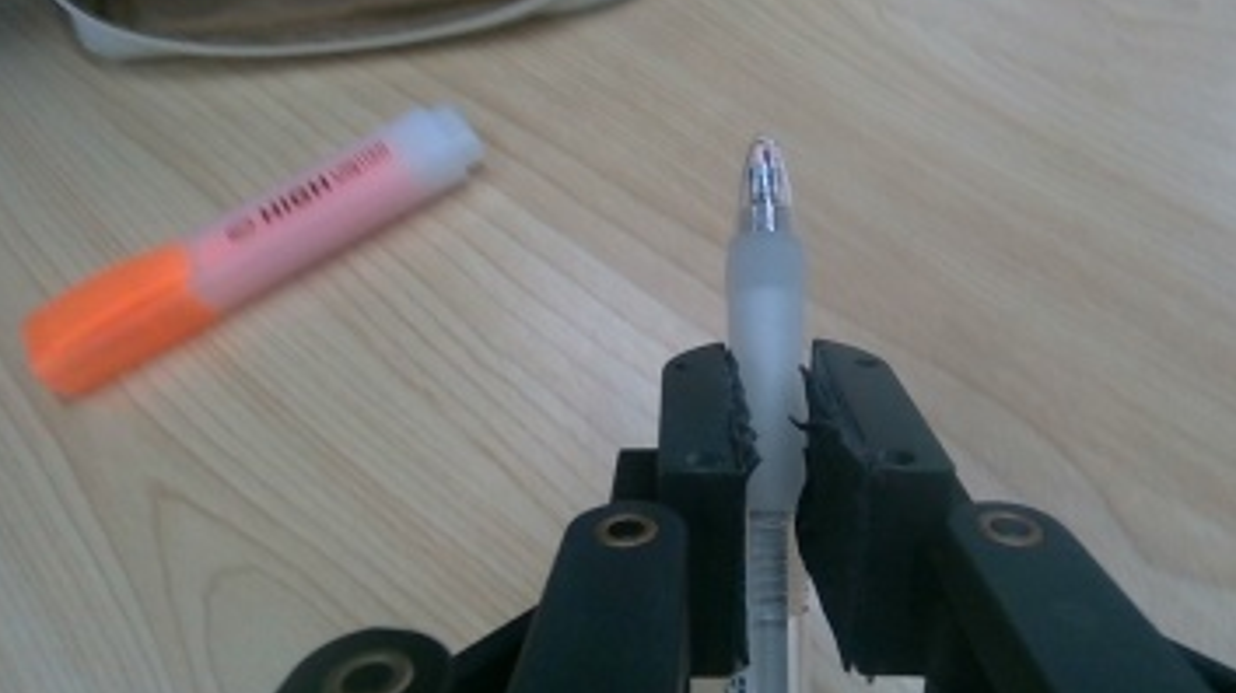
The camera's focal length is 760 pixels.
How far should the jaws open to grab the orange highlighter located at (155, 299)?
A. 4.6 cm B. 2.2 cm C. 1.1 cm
B
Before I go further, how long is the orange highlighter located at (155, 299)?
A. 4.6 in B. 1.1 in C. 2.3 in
A
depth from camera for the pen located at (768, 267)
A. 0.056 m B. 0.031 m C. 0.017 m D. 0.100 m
D
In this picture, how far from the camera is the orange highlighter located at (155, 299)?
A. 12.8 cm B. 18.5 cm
B
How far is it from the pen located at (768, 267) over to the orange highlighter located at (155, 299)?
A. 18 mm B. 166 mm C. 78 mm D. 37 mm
B
